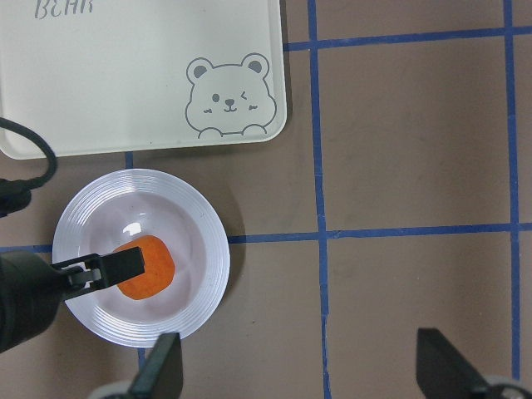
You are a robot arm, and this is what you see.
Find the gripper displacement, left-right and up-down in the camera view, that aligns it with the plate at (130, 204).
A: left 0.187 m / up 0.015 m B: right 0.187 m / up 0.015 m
A
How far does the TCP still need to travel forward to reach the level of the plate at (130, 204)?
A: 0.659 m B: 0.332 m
B
